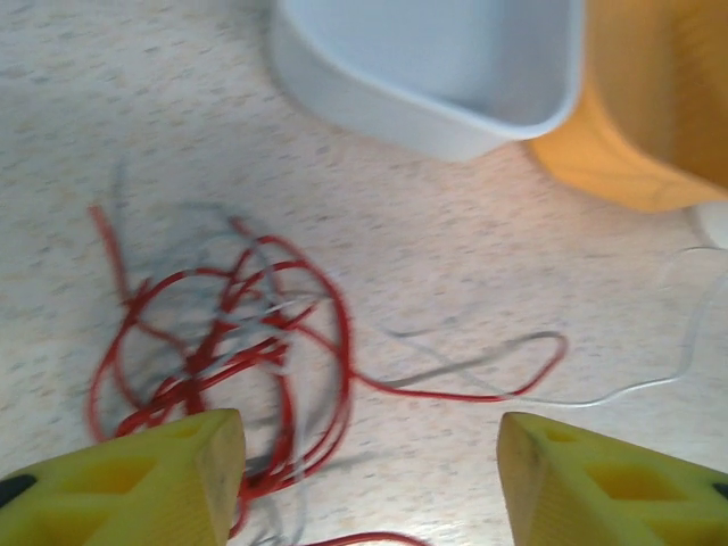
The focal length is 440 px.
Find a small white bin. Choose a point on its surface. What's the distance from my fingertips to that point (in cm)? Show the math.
Where the fingertips would meet: at (369, 435), depth ~ 9.3 cm
Small white bin: at (446, 80), depth ~ 27.8 cm
Ahead = object depth - fingertip depth = 27.8 - 9.3 = 18.5 cm
Right of the fingertips ~ 5.1 cm
Down from the fingertips ~ -15.5 cm
Total distance = sqrt(ahead**2 + right**2 + down**2) = sqrt(18.5**2 + 5.1**2 + (-15.5)**2) = 24.7 cm
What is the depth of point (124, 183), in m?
0.202
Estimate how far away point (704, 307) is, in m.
0.332
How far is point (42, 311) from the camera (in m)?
0.182
